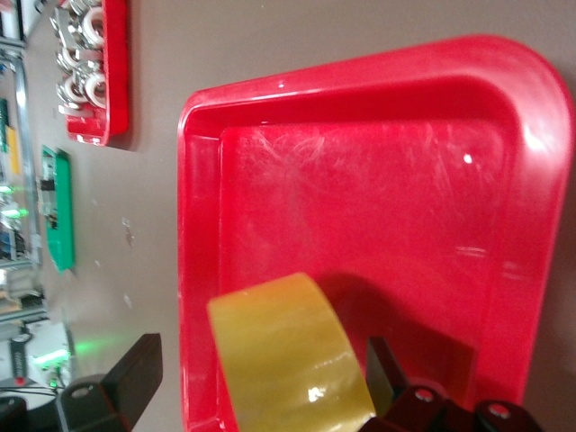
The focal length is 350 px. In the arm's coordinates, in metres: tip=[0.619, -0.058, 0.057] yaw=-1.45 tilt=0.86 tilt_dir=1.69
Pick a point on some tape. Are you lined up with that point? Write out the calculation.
Tape: pixel (288, 361)
Where the gripper would land if it went straight down: (267, 344)
Error right in the image ≈ 0.021 m
Error up in the image ≈ 0.002 m
Image right, in the arm's axes = (cos(yaw), sin(yaw)) = (cos(-1.45), sin(-1.45)) = (0.121, -0.993)
Image up, in the arm's axes = (-sin(yaw), cos(yaw)) = (0.993, 0.121)
Move = error right * image right + error up * image up = 0.021 * (0.121, -0.993) + 0.002 * (0.993, 0.121) = (0.005, -0.021) m
Goal = tip + move = (0.619, -0.058) + (0.005, -0.021) = (0.624, -0.079) m
Distance to move = sqrt(0.005^2 + (-0.021)^2) = 0.022 m
Lined up (within 0.02 m)? 0.022 >= 0.02, so no
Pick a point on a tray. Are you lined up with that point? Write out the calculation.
Tray: pixel (378, 199)
Where the gripper would land if it went straight down: (267, 344)
Error right in the image ≈ 0.021 m
Error up in the image ≈ 0.067 m
Image right, in the arm's axes = (cos(yaw), sin(yaw)) = (cos(-1.45), sin(-1.45)) = (0.121, -0.993)
Image up, in the arm's axes = (-sin(yaw), cos(yaw)) = (0.993, 0.121)
Move = error right * image right + error up * image up = 0.021 * (0.121, -0.993) + 0.067 * (0.993, 0.121) = (0.069, -0.013) m
Goal = tip + move = (0.619, -0.058) + (0.069, -0.013) = (0.688, -0.071) m
Distance to move = sqrt(0.069^2 + (-0.013)^2) = 0.070 m
Lined up (within 0.02 m)? 0.070 >= 0.02, so no
